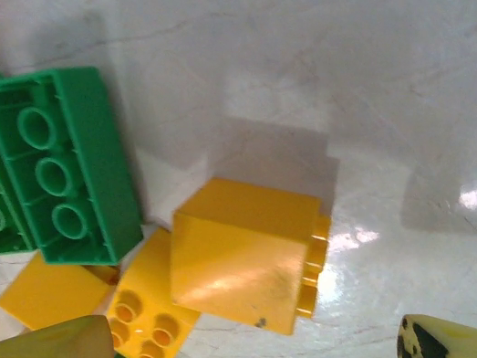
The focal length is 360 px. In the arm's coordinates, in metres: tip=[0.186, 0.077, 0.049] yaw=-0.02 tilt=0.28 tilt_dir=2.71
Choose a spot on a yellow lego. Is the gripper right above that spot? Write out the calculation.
Yellow lego: at (249, 243)
Spot straight below the gripper: (262, 310)
Gap right in the picture ≈ -0.003 m
Gap up in the picture ≈ 0.021 m
Picture right, in the arm's axes = (cos(yaw), sin(yaw)) = (cos(-0.02), sin(-0.02)) = (1.000, -0.020)
Picture up, in the arm's axes = (-sin(yaw), cos(yaw)) = (0.020, 1.000)
Move = gap right × picture right + gap up × picture up = -0.003 × (1.000, -0.020) + 0.021 × (0.020, 1.000) = (-0.003, 0.021) m
New position = tip + move = (0.186, 0.077) + (-0.003, 0.021) = (0.183, 0.098) m
Distance to move = √((-0.003)² + 0.021²) = 0.021 m
Lined up (within 0.02 m)? 0.021 ≥ 0.02, so no
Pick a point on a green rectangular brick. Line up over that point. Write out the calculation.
Green rectangular brick: at (50, 121)
Spot straight below the gripper: (262, 310)
Gap right in the picture ≈ -0.068 m
Gap up in the picture ≈ 0.051 m
Picture right, in the arm's axes = (cos(yaw), sin(yaw)) = (cos(-0.02), sin(-0.02)) = (1.000, -0.020)
Picture up, in the arm's axes = (-sin(yaw), cos(yaw)) = (0.020, 1.000)
Move = gap right × picture right + gap up × picture up = -0.068 × (1.000, -0.020) + 0.051 × (0.020, 1.000) = (-0.067, 0.052) m
New position = tip + move = (0.186, 0.077) + (-0.067, 0.052) = (0.119, 0.129) m
Distance to move = √((-0.067)² + 0.052²) = 0.085 m
Lined up before moving (within 0.02 m)? 0.085 ≥ 0.02, so no
